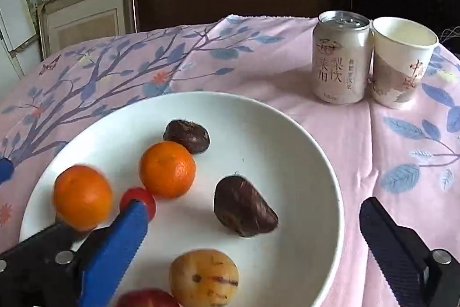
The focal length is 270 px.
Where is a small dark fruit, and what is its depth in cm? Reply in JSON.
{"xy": [242, 209], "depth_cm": 15.9}
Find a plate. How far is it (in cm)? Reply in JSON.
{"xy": [287, 266], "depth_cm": 15.2}
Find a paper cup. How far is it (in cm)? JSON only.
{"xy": [404, 45], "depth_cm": 21.0}
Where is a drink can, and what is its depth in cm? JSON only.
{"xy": [343, 37], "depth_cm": 23.3}
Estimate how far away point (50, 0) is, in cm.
102.5
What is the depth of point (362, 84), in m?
0.266
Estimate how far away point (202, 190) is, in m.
0.210
